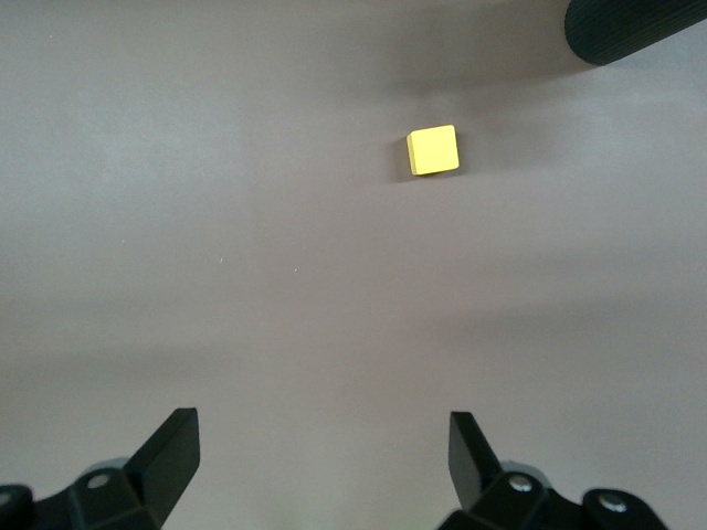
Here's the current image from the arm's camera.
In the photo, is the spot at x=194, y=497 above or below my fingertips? Below.
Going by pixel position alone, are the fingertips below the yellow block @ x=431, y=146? Yes.
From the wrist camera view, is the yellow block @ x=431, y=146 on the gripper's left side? No.
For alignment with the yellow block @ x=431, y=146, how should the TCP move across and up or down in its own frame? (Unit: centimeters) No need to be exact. 10 centimeters right / 16 centimeters up.
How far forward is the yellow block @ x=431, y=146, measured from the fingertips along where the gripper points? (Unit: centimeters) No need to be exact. Around 34 centimeters.
